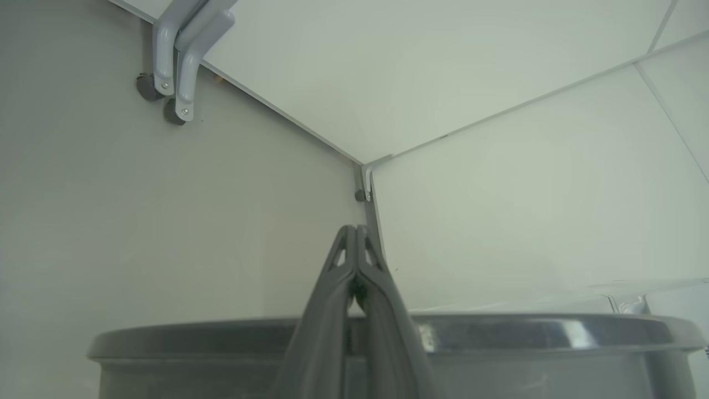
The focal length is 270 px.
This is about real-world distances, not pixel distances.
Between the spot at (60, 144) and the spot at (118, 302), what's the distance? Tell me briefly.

Straight line: 11.2 inches.

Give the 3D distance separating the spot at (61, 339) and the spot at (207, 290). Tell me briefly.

~9.2 inches

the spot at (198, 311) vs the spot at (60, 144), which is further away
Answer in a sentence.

That would be the spot at (198, 311).

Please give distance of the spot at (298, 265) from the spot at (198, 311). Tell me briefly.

Somewhere around 11.8 inches.

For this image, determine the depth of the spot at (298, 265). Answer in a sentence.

The spot at (298, 265) sits about 31.5 inches away.

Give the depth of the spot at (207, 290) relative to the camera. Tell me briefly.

22.6 inches, roughly.

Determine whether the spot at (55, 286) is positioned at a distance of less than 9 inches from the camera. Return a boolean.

false

